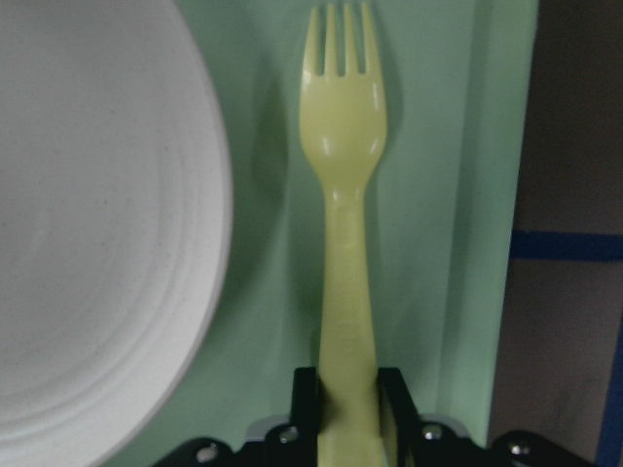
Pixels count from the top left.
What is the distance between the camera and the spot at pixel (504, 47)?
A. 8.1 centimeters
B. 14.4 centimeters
B

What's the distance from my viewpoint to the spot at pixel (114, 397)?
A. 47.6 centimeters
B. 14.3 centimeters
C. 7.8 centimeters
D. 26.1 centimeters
B

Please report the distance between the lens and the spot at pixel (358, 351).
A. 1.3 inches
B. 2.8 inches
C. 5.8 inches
C

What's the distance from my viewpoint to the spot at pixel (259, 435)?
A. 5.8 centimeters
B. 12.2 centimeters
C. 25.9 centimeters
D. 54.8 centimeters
B

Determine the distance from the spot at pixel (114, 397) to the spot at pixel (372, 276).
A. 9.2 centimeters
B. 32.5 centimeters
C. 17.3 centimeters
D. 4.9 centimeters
A

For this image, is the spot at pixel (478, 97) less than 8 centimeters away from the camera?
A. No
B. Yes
A

